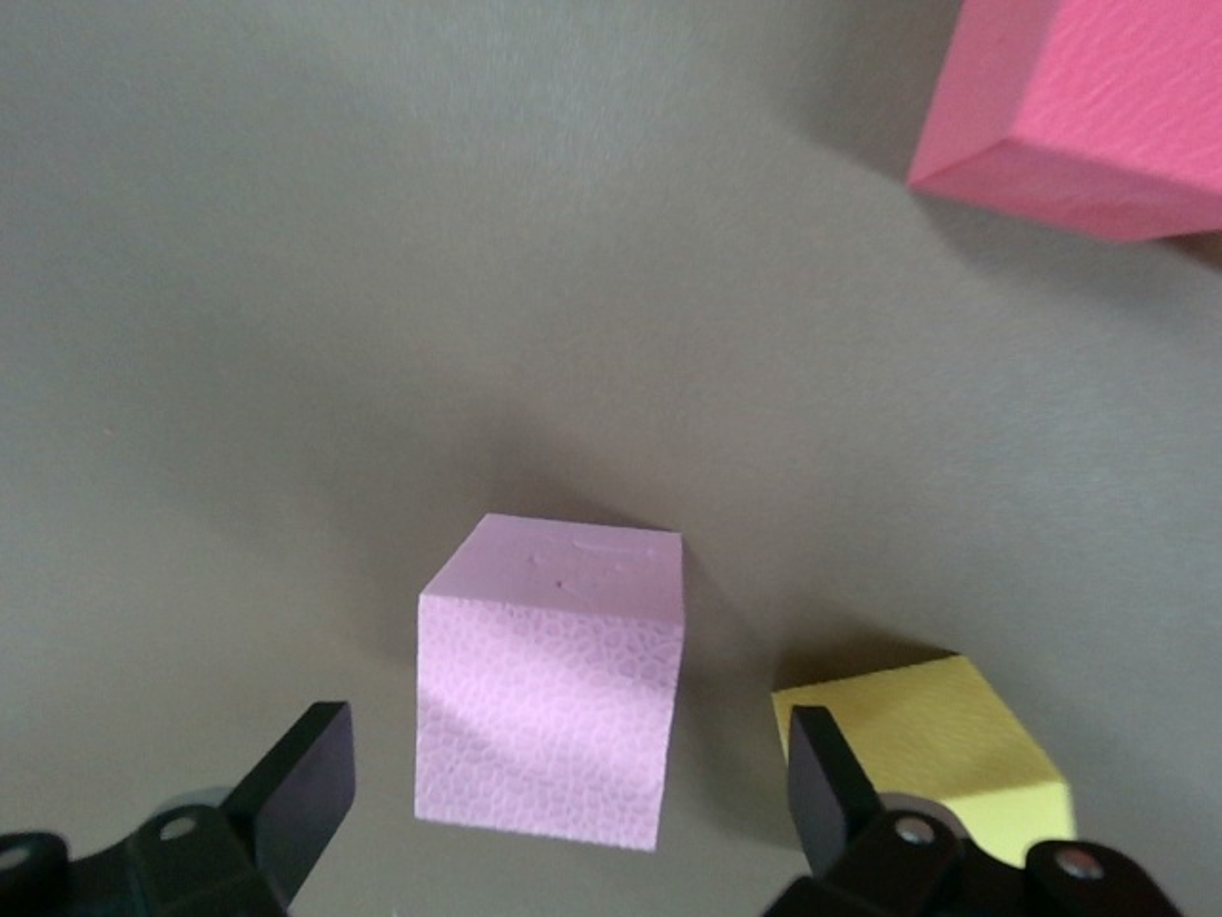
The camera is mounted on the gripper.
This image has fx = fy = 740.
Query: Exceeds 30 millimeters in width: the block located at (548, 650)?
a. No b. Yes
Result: b
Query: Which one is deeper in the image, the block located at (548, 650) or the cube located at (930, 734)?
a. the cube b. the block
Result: a
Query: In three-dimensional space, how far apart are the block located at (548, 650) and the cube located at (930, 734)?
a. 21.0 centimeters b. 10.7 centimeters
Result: b
